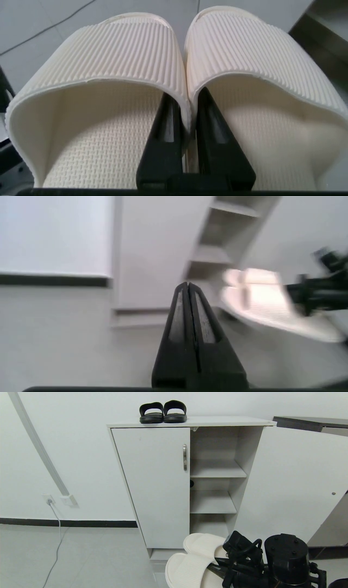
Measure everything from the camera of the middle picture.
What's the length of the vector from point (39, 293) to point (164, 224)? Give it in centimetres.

67.7 centimetres

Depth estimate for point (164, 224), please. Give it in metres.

0.512 metres

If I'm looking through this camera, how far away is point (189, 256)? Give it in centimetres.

62.9 centimetres

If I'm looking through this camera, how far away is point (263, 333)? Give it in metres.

1.022 metres

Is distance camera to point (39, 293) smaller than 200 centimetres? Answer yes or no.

yes

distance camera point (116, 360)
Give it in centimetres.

71.9 centimetres

